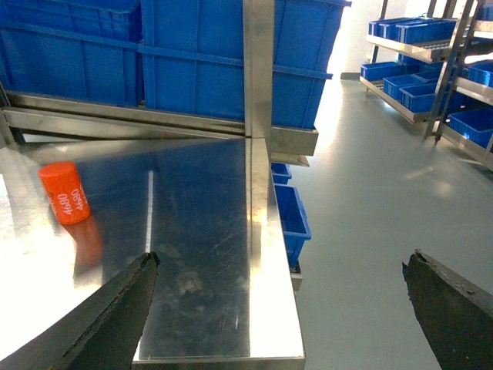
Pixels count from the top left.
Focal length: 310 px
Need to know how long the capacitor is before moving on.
Roughly 9.4 centimetres at its longest.
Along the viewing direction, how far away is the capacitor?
The capacitor sits about 43.9 centimetres away.
